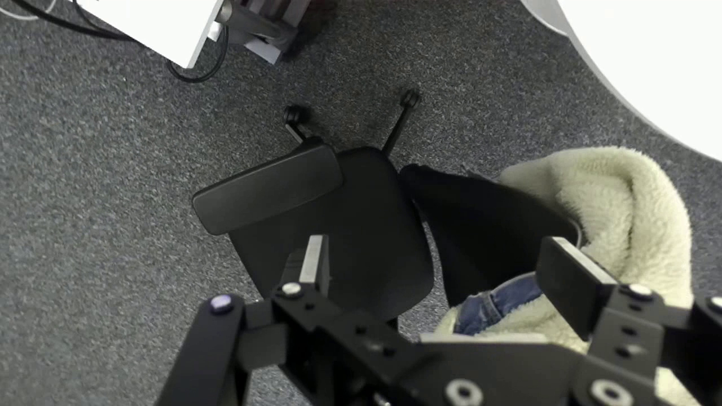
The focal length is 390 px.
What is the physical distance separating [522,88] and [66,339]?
197.9 centimetres

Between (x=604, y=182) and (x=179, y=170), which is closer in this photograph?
(x=604, y=182)

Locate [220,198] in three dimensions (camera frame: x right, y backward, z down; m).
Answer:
(-0.209, -0.598, -0.006)

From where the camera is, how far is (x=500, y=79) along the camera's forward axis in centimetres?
124.5

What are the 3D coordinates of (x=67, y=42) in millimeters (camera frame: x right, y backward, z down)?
(-889, -1197, -498)

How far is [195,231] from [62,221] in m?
0.48

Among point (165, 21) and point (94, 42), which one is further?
point (94, 42)

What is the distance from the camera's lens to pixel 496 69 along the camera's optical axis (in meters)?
1.24

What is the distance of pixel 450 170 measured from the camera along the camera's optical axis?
134.7cm

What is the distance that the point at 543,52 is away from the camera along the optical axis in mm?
1218

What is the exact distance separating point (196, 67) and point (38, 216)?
32.03 inches

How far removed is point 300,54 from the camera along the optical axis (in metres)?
1.21

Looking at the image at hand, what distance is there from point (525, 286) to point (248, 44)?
3.401ft

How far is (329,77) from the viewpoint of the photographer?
1.24 meters

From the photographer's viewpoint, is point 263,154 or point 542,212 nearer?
point 542,212

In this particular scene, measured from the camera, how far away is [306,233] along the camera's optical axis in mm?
901

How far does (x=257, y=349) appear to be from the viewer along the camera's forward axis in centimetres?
11.0

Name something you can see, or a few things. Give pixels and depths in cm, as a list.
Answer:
- jersey (632, 209): 36.2 cm
